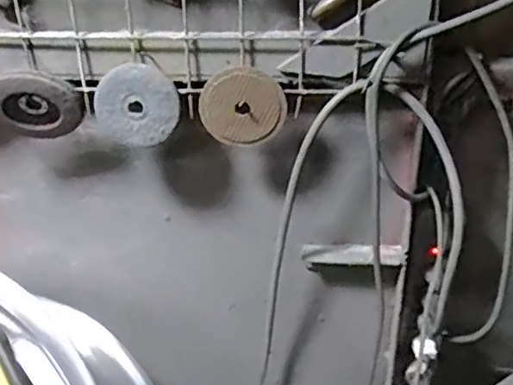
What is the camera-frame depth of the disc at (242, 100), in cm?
62.9
